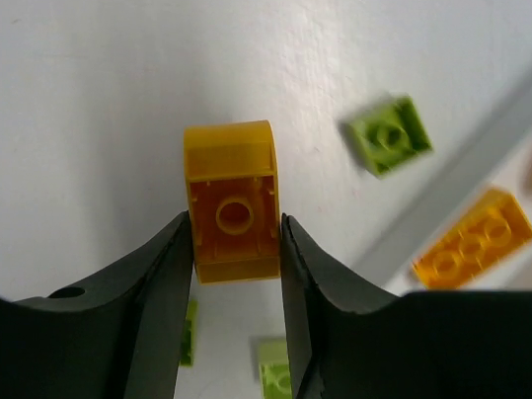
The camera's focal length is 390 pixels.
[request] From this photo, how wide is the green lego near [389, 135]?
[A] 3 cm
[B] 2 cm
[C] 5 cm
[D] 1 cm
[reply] [A]
